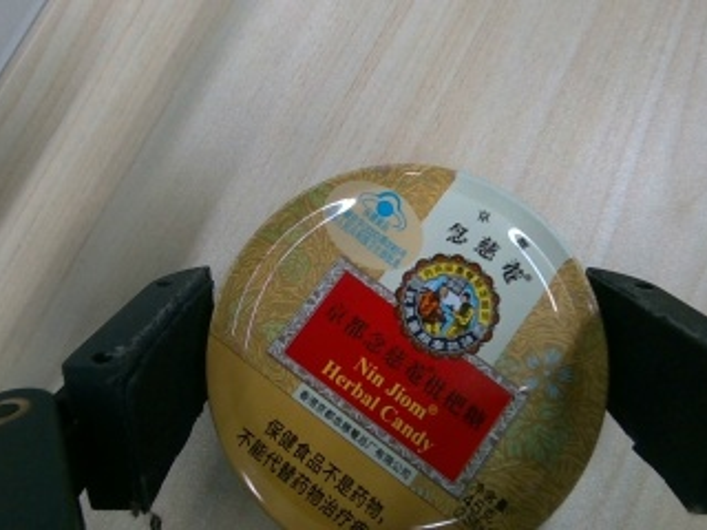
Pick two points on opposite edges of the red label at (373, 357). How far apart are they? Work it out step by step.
True size ≈ 3.6 cm
Opposite edges: (314, 313), (483, 439)
Size in the image = √((483 - 314)² + (439 - 313)²) = 211 px
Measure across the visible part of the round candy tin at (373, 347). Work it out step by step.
True size ≈ 6.0 cm
Opposite edges: (210, 347), (604, 347)
Size in the image = 604 - 210 = 394 px
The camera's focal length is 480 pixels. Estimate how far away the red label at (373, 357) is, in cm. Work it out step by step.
Distance from the camera = focal length · true size / size in the image = 480 · 3.6 / 211 = 8.2 cm
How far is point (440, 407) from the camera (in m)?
0.08
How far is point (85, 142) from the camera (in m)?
0.11
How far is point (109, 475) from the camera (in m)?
0.06
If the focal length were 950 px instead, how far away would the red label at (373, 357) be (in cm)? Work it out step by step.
Distance from the camera = focal length · true size / size in the image = 950 · 3.6 / 211 = 16.2 cm
